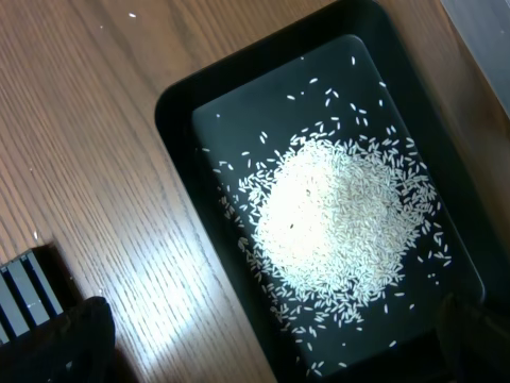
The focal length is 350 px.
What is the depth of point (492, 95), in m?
0.277
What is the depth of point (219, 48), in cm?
28.9
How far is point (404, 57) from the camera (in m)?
0.251
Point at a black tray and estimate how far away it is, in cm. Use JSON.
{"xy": [225, 104], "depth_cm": 28.7}
